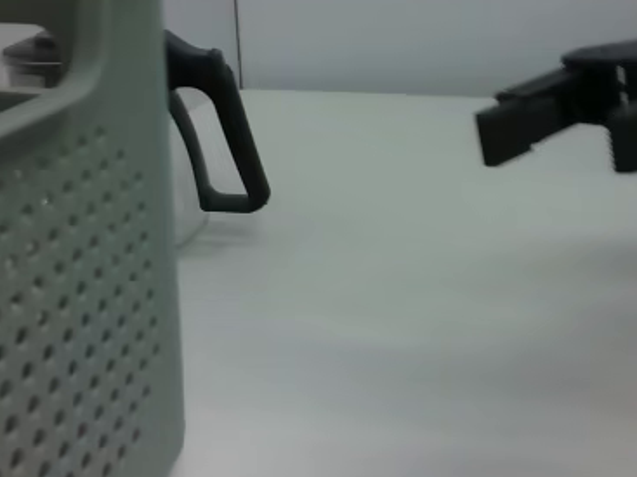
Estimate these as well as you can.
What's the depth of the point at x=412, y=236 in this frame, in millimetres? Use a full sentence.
The depth of the point at x=412, y=236 is 594 millimetres.
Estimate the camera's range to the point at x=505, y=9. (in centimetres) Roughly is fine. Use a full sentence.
The distance from the camera to the point at x=505, y=9 is 89 centimetres.
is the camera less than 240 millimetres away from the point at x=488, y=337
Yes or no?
no
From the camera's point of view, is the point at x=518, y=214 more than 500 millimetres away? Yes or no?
yes
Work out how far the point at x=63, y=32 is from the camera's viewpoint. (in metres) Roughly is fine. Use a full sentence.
The distance between the lens and the point at x=63, y=32 is 0.38 metres.
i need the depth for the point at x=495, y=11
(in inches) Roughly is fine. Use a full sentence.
From where the picture was taken, the point at x=495, y=11 is about 35 inches away.
